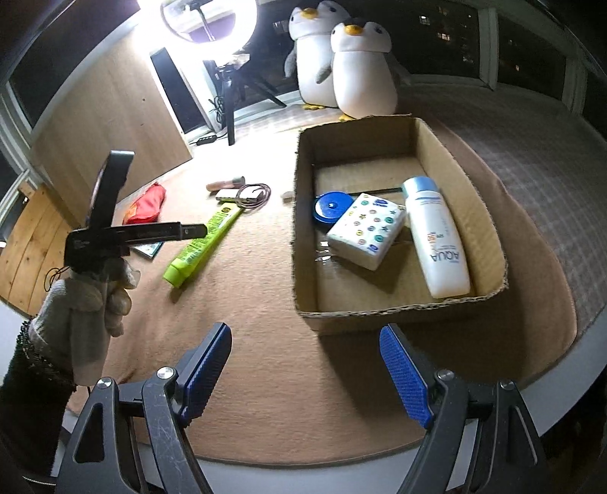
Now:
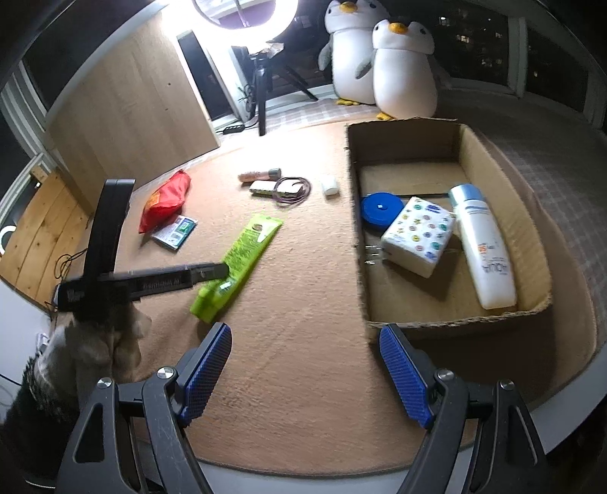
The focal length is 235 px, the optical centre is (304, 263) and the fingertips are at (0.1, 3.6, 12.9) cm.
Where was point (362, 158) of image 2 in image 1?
[319, 160]
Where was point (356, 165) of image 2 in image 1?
[313, 168]
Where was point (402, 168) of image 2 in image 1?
[357, 167]
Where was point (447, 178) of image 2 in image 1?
[402, 173]
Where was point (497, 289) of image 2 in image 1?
[446, 277]
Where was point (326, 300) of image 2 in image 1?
[279, 297]
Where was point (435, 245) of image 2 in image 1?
[378, 237]
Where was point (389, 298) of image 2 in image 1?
[336, 292]
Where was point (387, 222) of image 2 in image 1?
[336, 219]
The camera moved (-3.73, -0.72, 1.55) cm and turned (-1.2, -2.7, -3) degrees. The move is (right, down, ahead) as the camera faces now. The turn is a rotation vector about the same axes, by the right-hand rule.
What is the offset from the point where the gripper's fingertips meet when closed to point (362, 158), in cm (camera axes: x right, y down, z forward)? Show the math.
In image 1: (319, 160)
Lens distortion: too large to triangulate
Estimated depth ~ 30.1 cm
Right of the camera ~ 8.2 cm
Down from the camera ~ -14.8 cm
From the fingertips = (right, down, depth) - fingertips = (8.2, -14.8, 30.1) - (0.1, 3.6, 12.9) = (8.1, -18.4, 17.2) cm
Is that point where the fingertips would close? no
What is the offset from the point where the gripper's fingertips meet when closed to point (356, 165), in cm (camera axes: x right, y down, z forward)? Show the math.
In image 1: (313, 168)
Lens distortion: too large to triangulate
Estimated depth ~ 30.1 cm
Right of the camera ~ 7.2 cm
Down from the camera ~ -13.6 cm
From the fingertips = (right, down, depth) - fingertips = (7.2, -13.6, 30.1) - (0.1, 3.6, 12.9) = (7.1, -17.2, 17.2) cm
Is that point where the fingertips would close? no
